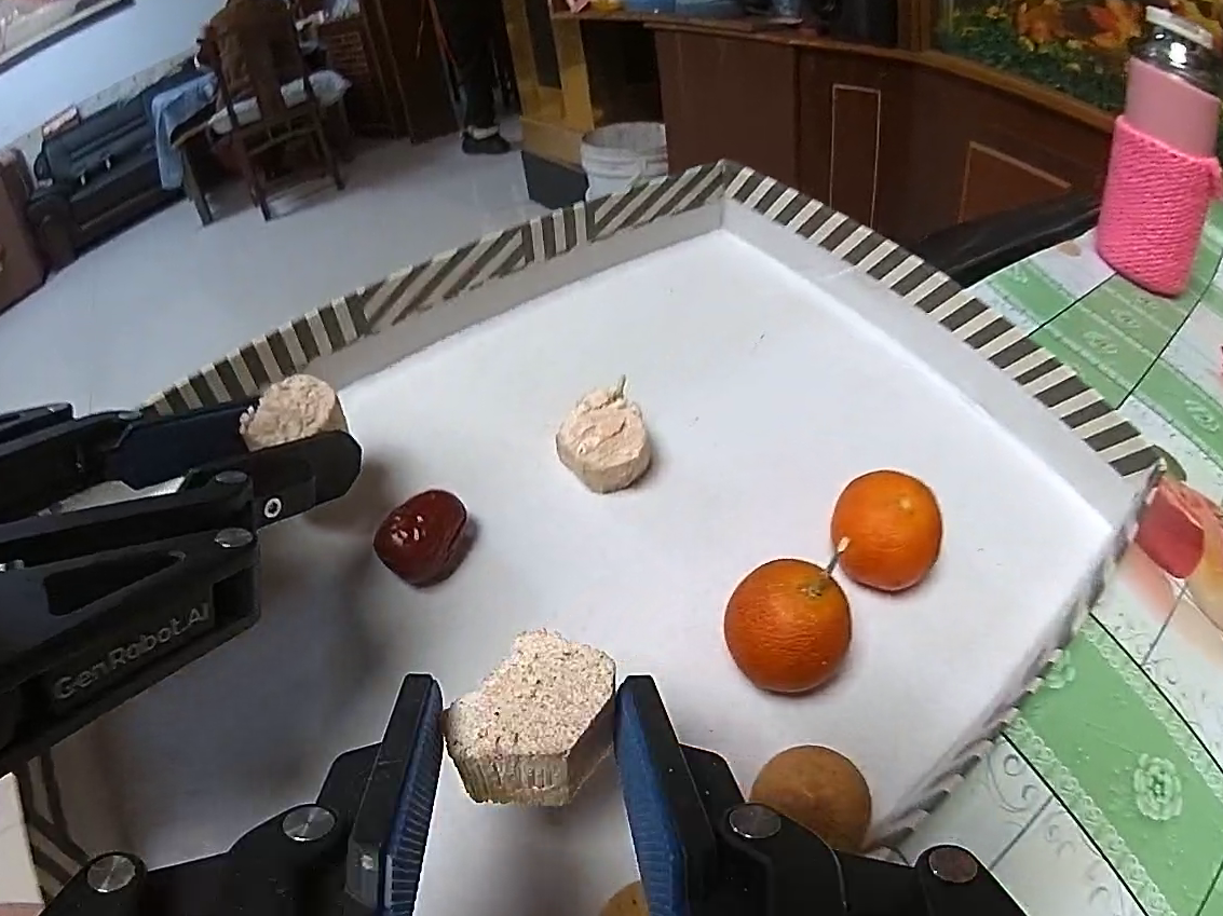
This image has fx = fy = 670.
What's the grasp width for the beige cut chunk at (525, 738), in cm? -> Approximately 2.9 cm.
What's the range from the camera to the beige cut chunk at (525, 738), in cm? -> Approximately 10.8 cm.
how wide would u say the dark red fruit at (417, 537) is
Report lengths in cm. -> Approximately 2.7 cm.
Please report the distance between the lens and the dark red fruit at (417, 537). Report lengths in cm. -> Approximately 17.9 cm.
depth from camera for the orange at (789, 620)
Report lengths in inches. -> Approximately 5.4 in.
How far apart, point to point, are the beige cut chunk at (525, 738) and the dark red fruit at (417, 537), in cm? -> Approximately 8.3 cm.
